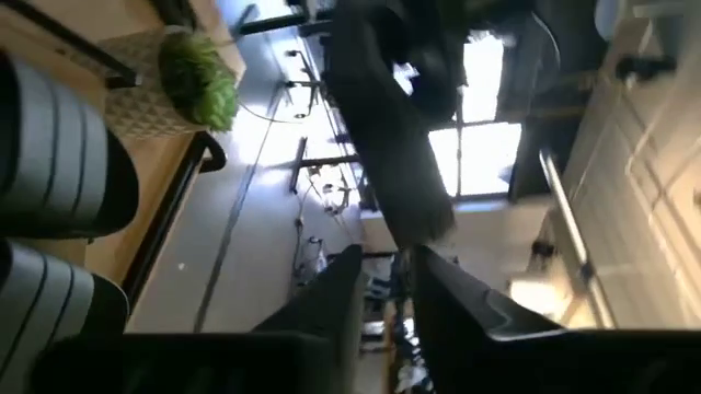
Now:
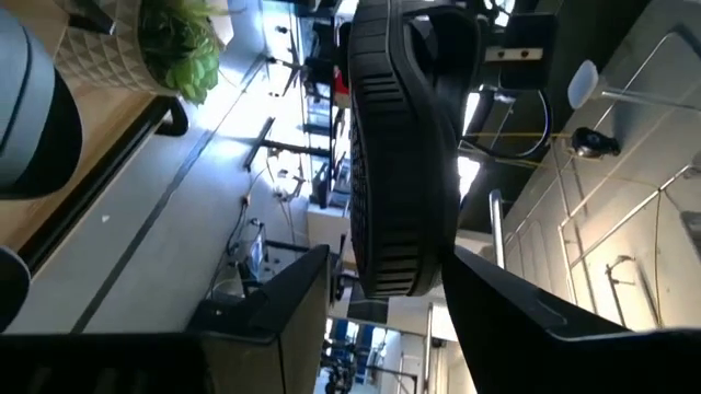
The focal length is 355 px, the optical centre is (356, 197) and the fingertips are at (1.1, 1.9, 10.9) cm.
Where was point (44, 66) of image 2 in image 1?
[95, 123]
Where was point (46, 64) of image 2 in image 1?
[97, 121]
